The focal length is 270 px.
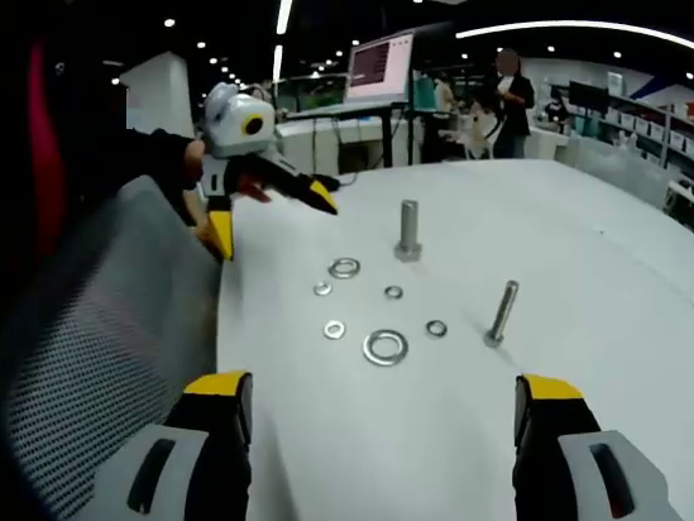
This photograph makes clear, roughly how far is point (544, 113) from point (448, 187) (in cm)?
385.1

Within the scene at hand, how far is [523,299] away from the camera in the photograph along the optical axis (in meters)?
0.22

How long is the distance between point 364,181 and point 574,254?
43.6 cm

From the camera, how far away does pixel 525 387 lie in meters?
0.08

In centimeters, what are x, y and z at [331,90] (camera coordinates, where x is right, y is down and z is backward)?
(-31.2, -281.9, -382.8)

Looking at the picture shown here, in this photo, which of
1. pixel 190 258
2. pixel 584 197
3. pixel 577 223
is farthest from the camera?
pixel 584 197

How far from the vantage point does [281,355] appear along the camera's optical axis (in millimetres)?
205

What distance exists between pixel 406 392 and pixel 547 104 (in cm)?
430.1

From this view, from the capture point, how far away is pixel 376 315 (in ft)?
0.77

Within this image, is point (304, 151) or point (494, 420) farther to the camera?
point (304, 151)

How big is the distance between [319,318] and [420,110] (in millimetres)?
1798

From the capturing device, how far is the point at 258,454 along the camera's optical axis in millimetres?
134

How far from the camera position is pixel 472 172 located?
1.975ft

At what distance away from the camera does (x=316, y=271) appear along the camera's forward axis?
0.30 metres

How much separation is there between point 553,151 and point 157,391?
12.332 feet

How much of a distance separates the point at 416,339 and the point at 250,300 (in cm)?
17.0

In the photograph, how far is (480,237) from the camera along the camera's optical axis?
1.083 feet

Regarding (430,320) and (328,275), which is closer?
(430,320)

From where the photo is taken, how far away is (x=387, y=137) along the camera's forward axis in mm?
861

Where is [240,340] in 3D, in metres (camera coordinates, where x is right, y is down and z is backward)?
(-0.096, 0.071, -0.221)

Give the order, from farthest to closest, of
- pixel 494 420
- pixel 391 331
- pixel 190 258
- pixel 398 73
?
1. pixel 398 73
2. pixel 190 258
3. pixel 391 331
4. pixel 494 420

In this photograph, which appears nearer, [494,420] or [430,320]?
[494,420]

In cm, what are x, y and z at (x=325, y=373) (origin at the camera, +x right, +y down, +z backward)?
(-1.7, 8.4, -18.8)
